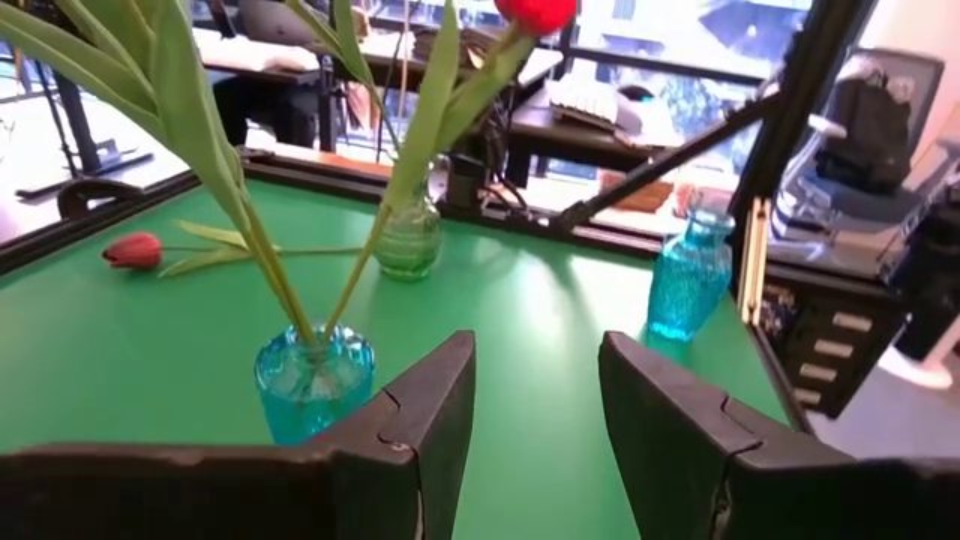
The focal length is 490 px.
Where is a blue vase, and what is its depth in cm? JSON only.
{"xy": [315, 383], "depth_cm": 28.5}
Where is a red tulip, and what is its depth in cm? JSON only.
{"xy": [135, 252], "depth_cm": 47.7}
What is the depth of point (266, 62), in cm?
201.1
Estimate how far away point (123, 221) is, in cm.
57.1
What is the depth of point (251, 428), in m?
0.343
